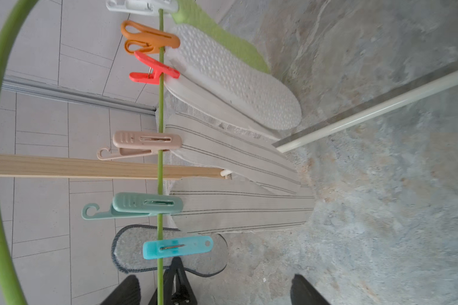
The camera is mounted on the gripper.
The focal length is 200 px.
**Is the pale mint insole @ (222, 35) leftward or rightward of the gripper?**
Right.

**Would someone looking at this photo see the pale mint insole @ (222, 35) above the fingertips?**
Yes.

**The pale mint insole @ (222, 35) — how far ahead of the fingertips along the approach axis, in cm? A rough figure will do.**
23 cm.

